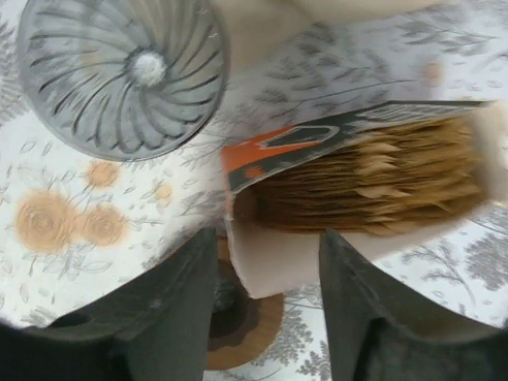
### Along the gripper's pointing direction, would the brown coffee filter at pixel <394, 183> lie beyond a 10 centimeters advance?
no

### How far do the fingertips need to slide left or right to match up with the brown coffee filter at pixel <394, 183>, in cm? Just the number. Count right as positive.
6.3

